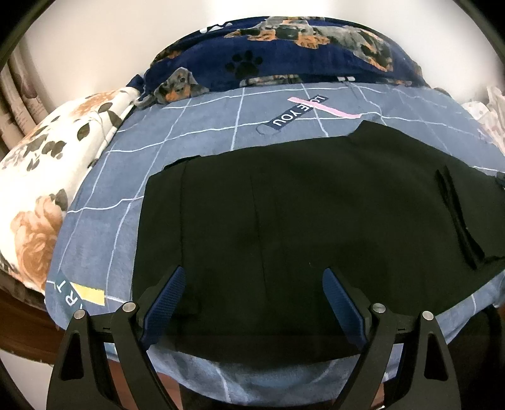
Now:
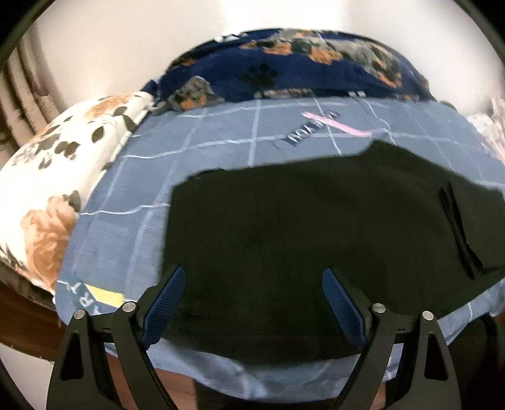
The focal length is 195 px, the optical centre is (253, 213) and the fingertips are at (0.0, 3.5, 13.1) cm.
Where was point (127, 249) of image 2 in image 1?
[108, 245]
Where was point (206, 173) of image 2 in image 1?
[184, 162]
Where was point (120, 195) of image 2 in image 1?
[105, 191]
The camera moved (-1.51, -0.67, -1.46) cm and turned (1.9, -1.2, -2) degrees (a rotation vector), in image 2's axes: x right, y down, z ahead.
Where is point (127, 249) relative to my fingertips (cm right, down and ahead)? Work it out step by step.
Match in image 1: (108, 245)
Lens distortion: too large to triangulate
Depth by eye ≈ 19.7 cm
Right of the camera ≈ -15.2 cm
Down from the camera ≈ 4.3 cm
Offset = (right, down, depth) - fingertips = (-15.2, 4.3, 19.7) - (0.0, 3.5, 13.1) = (-15.2, 0.8, 6.6) cm
Would closing now pinch that exact spot? no
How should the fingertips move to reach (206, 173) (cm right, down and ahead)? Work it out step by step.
Match in image 1: (184, 162)
Lens distortion: too large to triangulate
Depth by eye ≈ 21.2 cm
Right of the camera ≈ -5.2 cm
Down from the camera ≈ -4.5 cm
Offset = (right, down, depth) - fingertips = (-5.2, -4.5, 21.2) - (0.0, 3.5, 13.1) = (-5.2, -8.0, 8.1) cm
Would closing now pinch that exact spot? no
